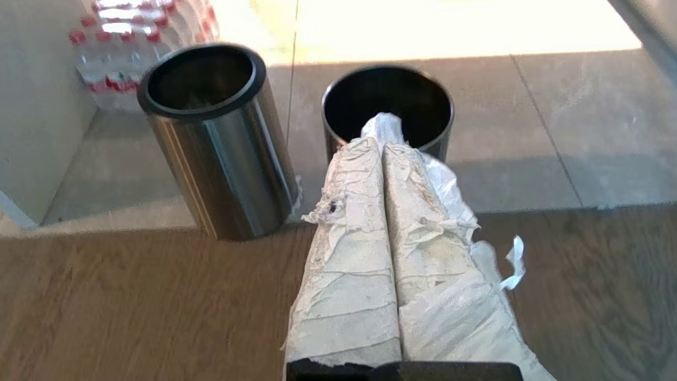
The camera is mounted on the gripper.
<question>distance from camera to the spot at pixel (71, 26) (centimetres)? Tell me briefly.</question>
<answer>Close to 105.5 centimetres.</answer>
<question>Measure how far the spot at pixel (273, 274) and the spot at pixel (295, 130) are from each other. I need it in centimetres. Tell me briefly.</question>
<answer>My estimate is 39.2 centimetres.</answer>
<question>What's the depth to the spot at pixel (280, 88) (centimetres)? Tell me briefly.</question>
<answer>Maybe 118.1 centimetres.</answer>
